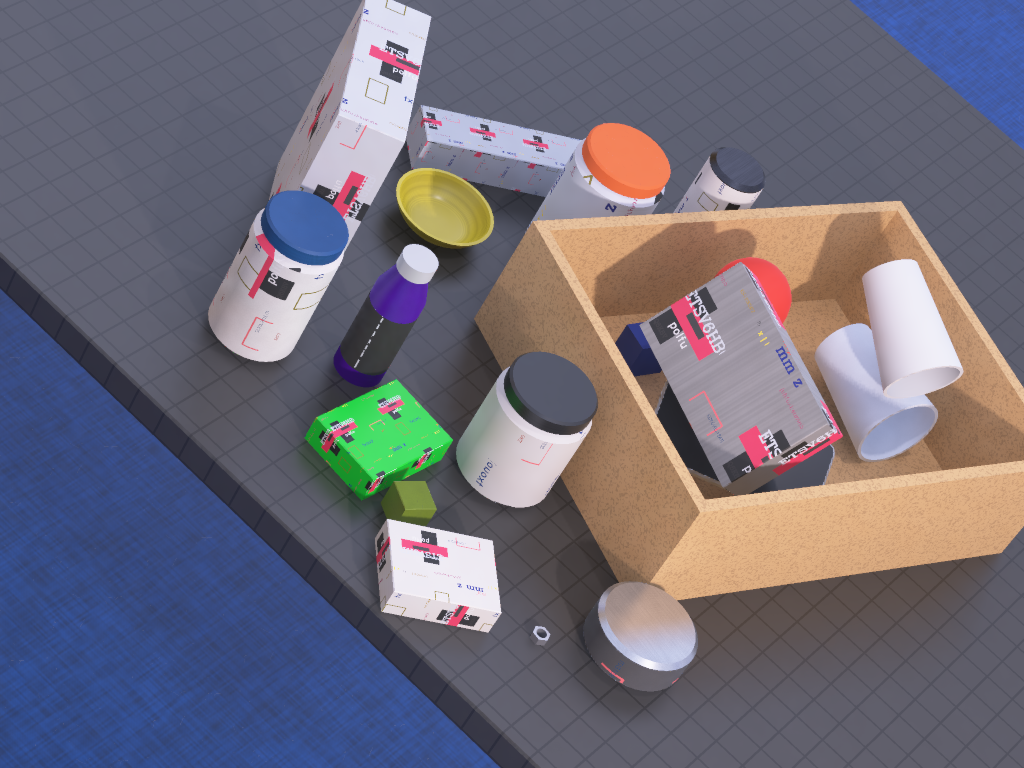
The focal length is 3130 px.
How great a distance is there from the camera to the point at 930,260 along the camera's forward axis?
8.893 ft

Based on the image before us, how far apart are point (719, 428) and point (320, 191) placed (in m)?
0.368

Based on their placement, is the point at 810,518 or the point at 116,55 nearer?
the point at 810,518

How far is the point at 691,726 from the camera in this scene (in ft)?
7.845

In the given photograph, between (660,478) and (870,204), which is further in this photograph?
(870,204)

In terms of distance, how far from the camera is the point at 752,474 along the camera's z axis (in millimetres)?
2469

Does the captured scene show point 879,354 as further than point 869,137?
No

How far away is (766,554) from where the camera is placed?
8.141 feet

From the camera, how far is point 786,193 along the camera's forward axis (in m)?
2.896

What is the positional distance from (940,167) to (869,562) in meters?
0.586

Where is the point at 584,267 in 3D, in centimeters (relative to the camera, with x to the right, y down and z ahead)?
(6.0, -9.6, 258.9)

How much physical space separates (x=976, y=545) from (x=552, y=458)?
43.2cm

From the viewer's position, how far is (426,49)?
2.814 metres

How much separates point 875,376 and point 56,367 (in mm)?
1290

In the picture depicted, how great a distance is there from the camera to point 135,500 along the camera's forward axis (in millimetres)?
3549

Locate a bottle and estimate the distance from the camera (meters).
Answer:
(386, 318), 2.435 meters

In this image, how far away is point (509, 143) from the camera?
2713 millimetres

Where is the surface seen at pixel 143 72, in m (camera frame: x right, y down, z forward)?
(-0.310, -0.262, 2.631)

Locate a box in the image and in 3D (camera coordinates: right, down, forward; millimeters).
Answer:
[378, 439], at (-103, 43, 2417)
